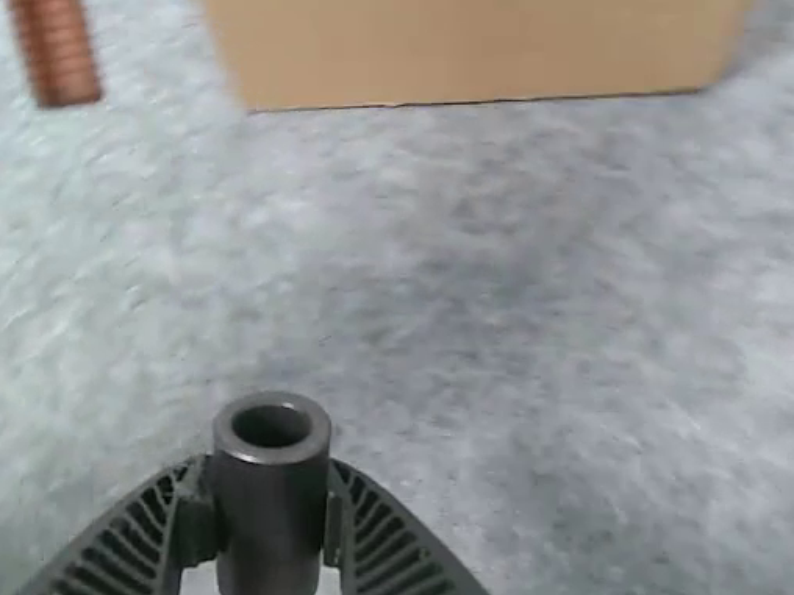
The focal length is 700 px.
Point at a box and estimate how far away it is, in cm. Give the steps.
Location: (299, 47)
Edges: (218, 47), (732, 47)
Size in the image = 732 - 218 = 514 px
Real size ≈ 19.0 cm
Depth = focal length × real size / size in the image = 700 × 19.0 / 514 = 25.9 cm
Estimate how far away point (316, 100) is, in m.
0.297
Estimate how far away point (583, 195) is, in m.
0.257
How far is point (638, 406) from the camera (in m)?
0.221
